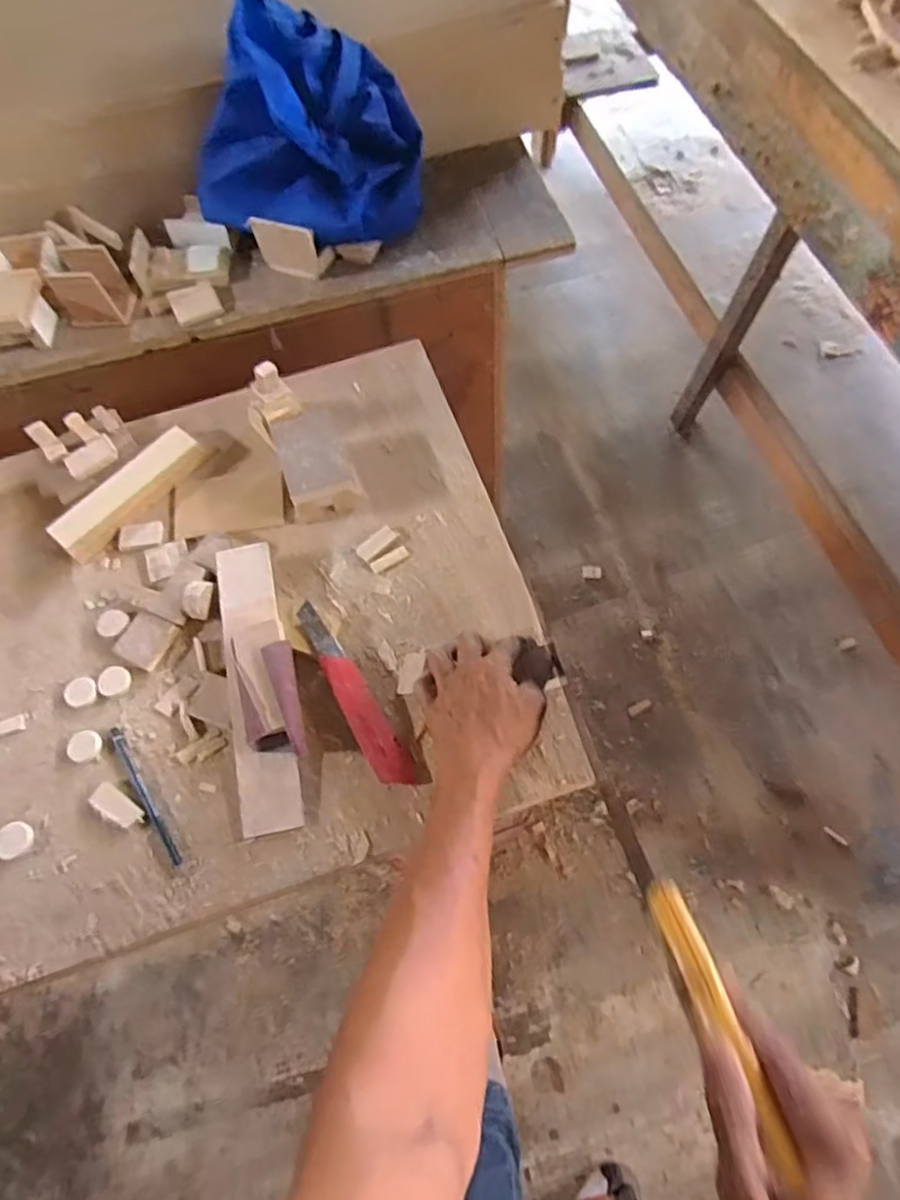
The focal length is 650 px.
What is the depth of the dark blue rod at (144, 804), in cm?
55.9
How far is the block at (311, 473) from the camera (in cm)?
66.3
